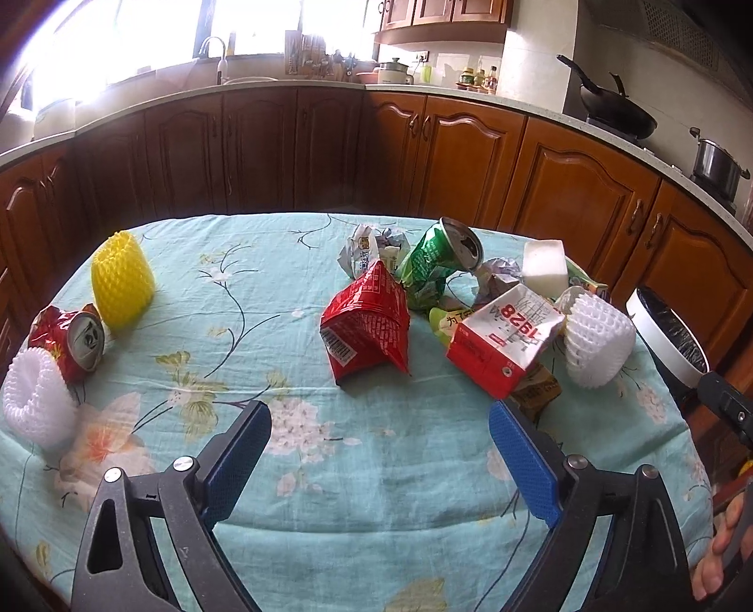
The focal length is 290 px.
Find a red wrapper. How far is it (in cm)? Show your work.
Location: (367, 319)
Endpoints: (320, 325), (408, 314)
Size in the image = sqrt((408 - 320)**2 + (325 - 314)**2) = 89 px
True size ~ 6.2 cm
Distance from the camera = focal length * true size / size in the image = 290 * 6.2 / 89 = 20.2 cm
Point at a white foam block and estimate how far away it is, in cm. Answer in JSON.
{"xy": [545, 266], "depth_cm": 26.1}
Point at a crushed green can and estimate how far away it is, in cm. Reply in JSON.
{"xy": [448, 247], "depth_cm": 21.5}
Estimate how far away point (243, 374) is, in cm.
19.2
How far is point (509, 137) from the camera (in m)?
0.742
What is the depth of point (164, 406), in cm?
15.8
